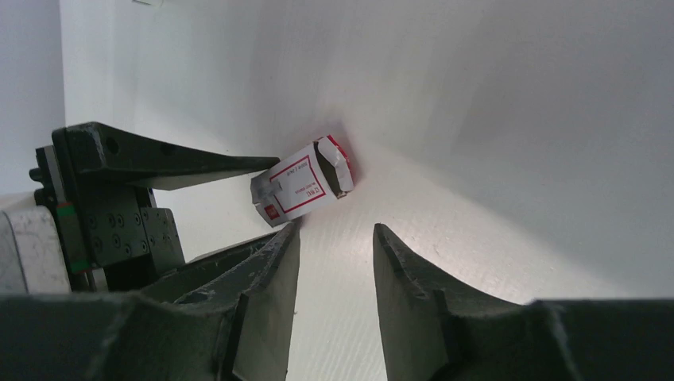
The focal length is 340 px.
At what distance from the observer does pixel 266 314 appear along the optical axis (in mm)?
77

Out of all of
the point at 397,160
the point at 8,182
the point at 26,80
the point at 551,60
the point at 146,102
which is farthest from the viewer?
the point at 8,182

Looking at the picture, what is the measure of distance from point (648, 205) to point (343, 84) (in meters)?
0.150

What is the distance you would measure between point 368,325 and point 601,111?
6.44 inches

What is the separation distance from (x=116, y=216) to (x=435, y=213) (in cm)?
15.7

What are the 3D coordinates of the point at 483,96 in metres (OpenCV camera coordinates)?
(0.064, -0.042, 0.152)

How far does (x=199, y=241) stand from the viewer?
33.7 cm

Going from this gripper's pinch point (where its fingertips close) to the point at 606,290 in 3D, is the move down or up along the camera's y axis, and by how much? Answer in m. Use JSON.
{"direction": "down", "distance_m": 0.022}

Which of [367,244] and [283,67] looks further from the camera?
[283,67]

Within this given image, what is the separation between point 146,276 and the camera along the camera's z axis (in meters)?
0.182

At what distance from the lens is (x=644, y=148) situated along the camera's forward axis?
0.120 meters

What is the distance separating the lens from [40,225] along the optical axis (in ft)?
0.443

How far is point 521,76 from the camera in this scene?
0.464ft

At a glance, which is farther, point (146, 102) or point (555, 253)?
point (146, 102)

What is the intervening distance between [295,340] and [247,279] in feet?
0.654

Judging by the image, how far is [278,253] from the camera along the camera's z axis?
104 mm

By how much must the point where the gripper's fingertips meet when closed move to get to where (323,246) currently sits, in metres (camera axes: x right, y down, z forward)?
(-0.009, 0.020, 0.079)

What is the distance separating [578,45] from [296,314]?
23.1cm

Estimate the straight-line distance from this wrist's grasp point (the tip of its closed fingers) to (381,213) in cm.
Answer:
5.3

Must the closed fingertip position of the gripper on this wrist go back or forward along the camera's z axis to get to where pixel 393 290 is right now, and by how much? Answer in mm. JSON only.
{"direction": "back", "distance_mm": 56}

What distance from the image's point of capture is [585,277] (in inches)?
5.39

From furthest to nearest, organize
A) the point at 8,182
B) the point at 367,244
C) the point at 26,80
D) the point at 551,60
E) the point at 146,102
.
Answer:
the point at 8,182 → the point at 26,80 → the point at 146,102 → the point at 367,244 → the point at 551,60

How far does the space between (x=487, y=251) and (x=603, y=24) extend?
10.0cm

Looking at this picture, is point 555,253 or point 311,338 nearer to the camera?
point 555,253

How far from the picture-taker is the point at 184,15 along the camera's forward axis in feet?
0.982

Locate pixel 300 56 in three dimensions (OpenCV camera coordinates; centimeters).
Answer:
(-2.5, -8.6, 21.9)

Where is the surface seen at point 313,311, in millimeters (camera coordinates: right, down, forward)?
(-19, 86, 244)
